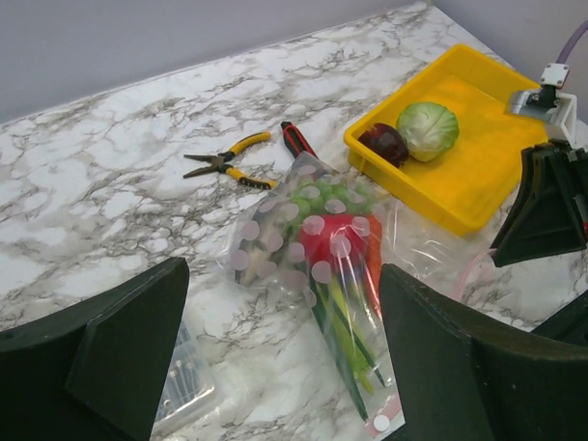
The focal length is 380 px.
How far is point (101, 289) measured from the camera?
50.1cm

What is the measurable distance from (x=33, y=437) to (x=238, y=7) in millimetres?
788

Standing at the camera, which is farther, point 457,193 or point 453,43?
point 453,43

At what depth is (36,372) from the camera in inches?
2.53

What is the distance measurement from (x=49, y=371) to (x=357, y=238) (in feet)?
1.274

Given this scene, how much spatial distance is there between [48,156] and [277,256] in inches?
17.06

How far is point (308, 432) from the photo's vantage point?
42.7cm

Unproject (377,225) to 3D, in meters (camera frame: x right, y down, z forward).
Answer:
(0.101, 0.006, 0.460)

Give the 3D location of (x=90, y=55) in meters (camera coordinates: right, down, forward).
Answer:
(-0.348, -0.282, 0.645)

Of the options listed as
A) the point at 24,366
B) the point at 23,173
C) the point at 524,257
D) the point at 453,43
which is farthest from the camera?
the point at 453,43

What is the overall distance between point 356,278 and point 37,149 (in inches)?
22.03

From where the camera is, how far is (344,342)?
17.12 inches

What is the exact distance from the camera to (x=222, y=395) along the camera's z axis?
44.2 cm

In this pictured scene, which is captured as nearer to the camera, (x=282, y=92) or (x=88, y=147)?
(x=88, y=147)

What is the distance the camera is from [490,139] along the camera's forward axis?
0.692m

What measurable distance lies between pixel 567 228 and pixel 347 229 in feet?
0.711

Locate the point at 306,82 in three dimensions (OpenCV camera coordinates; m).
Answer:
(0.025, -0.272, 0.747)

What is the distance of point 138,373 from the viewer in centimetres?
10.5

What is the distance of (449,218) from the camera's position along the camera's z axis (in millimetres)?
539

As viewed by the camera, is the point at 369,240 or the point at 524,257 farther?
the point at 369,240

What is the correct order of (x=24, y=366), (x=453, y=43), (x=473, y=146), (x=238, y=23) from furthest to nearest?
(x=453, y=43), (x=238, y=23), (x=473, y=146), (x=24, y=366)

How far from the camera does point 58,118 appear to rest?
2.162 feet

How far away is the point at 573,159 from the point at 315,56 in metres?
0.582
